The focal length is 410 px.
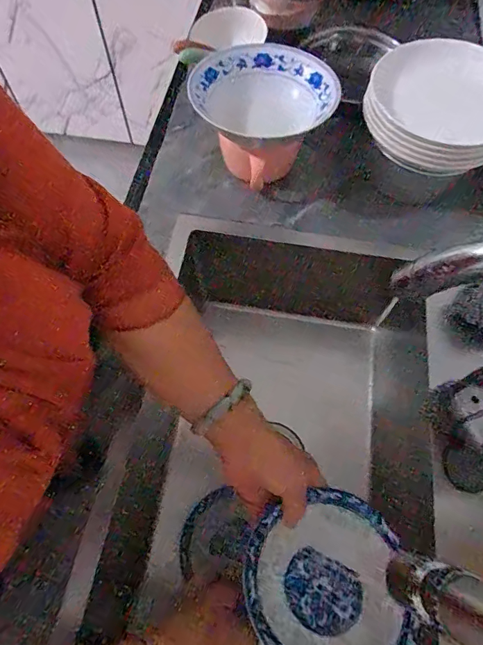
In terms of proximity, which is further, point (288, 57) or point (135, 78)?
point (135, 78)

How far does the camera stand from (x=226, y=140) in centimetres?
56.5

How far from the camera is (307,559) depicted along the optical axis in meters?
0.396

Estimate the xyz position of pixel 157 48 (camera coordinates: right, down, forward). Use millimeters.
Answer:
(-258, -836, 1239)

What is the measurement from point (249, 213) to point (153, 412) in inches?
14.98

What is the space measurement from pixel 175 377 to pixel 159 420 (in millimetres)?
45

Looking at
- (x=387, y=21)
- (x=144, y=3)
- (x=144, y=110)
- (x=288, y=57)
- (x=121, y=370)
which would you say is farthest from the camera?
(x=144, y=110)

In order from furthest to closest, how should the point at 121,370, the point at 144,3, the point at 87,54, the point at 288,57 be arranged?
the point at 87,54 > the point at 144,3 > the point at 288,57 > the point at 121,370

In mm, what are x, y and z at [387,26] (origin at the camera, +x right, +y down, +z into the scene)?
(246, -497, 682)

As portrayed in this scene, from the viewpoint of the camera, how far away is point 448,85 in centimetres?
55.3

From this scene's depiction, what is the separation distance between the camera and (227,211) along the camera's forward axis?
0.642m

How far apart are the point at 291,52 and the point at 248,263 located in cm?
29.5

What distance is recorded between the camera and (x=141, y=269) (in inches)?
13.11

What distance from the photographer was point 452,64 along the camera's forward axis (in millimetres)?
537

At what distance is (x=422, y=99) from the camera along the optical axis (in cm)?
58.4

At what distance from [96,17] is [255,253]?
43.77 inches

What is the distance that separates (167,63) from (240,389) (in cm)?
126.2

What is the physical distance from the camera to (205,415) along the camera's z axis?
366 millimetres

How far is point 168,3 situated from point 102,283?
1178mm

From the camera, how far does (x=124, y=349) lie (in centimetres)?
35.2

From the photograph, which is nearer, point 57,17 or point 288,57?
point 288,57

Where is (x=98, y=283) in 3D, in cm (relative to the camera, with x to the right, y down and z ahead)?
(-11.8, -3.2, 33.4)

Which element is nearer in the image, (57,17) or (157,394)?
(157,394)
